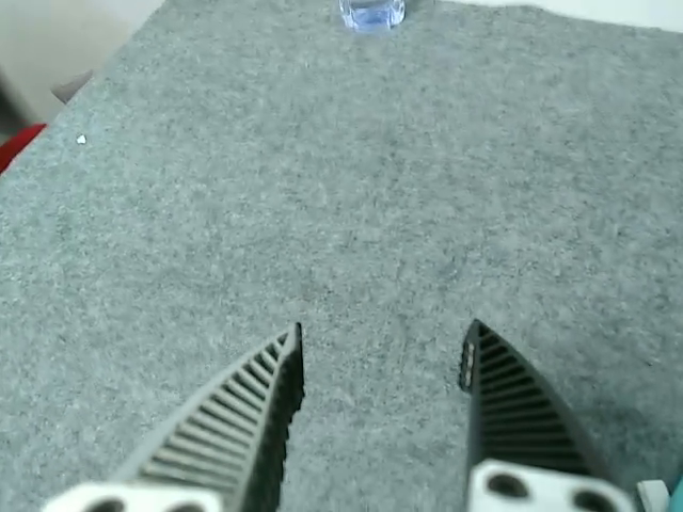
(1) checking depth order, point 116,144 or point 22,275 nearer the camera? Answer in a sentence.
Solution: Point 22,275 is closest.
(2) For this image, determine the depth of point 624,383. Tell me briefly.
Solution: Close to 10.3 inches.
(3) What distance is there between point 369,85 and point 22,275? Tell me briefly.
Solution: About 11.6 inches, straight-line.
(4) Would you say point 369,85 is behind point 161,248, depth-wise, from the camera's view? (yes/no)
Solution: yes
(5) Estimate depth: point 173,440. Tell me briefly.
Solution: Approximately 3.4 inches.
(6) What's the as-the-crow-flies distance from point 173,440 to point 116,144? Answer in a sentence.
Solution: My estimate is 14.2 inches.
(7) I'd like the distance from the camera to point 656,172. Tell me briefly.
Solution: About 12.8 inches from the camera.
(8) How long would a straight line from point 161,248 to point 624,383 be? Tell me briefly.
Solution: Somewhere around 11.7 inches.
